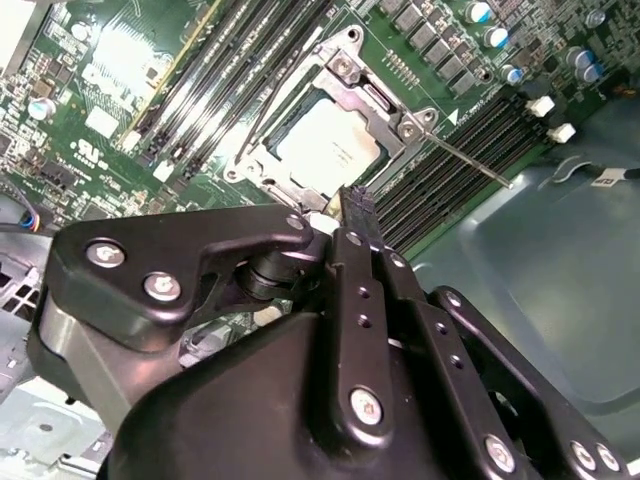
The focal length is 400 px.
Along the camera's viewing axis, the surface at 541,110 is 7.3 inches out.
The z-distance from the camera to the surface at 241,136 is 8.0 inches.
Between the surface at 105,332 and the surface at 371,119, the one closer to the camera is the surface at 105,332.
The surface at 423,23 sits 6.9 inches from the camera.
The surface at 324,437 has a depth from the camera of 2.4 inches.
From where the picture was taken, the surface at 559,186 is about 8.0 inches away.
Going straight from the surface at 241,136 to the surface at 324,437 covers 6.7 inches.
